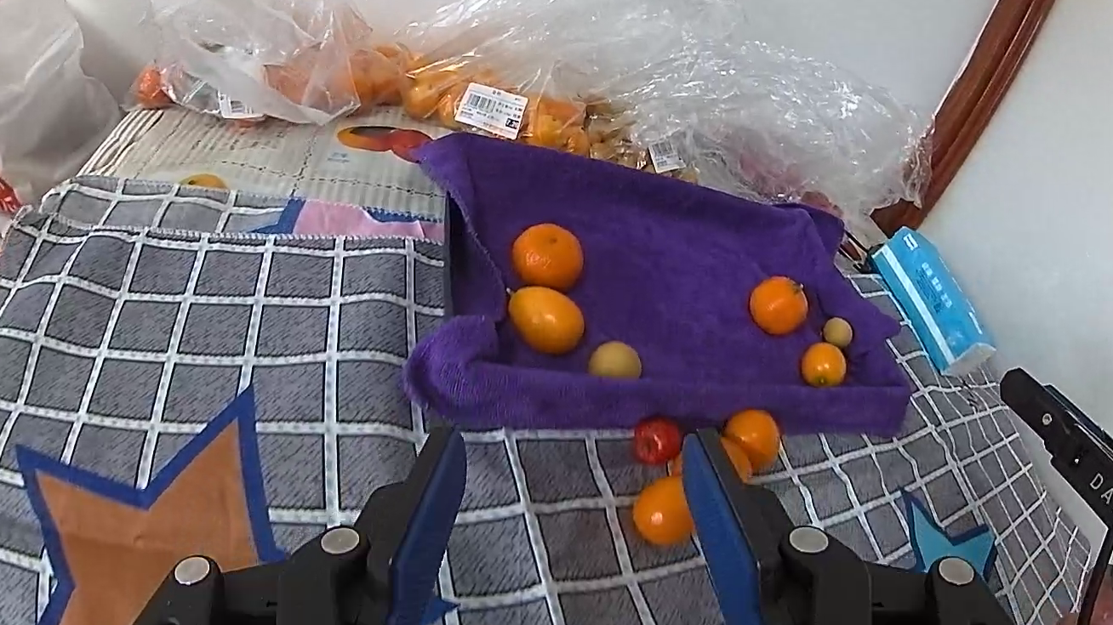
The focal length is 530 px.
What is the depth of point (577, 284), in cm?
32.4
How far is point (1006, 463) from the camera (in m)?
0.36
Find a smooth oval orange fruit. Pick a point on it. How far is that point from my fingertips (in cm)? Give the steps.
Where the fingertips would meet: at (573, 443), depth ~ 13.1 cm
Smooth oval orange fruit: at (545, 319), depth ~ 26.0 cm
Ahead = object depth - fingertip depth = 26.0 - 13.1 = 12.9 cm
Right of the fingertips ~ -1.4 cm
Down from the fingertips ~ -2.9 cm
Total distance = sqrt(ahead**2 + right**2 + down**2) = sqrt(12.9**2 + (-1.4)**2 + (-2.9)**2) = 13.3 cm
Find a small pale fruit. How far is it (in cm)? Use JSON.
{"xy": [837, 329], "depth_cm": 37.1}
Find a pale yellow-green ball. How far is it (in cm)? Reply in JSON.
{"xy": [615, 362], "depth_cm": 25.9}
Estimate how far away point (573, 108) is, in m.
0.42
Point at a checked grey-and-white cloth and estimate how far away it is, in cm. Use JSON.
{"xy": [243, 329], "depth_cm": 21.9}
